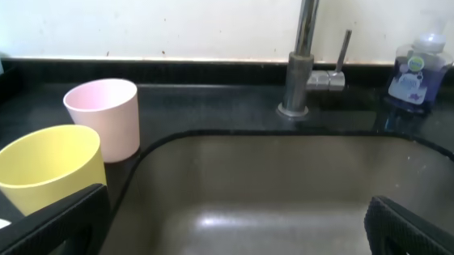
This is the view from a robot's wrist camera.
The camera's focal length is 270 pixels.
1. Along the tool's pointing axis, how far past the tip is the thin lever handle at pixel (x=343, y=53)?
Around 0.325 metres
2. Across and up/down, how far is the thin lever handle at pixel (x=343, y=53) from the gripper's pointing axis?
0.154 metres to the right, 0.039 metres down
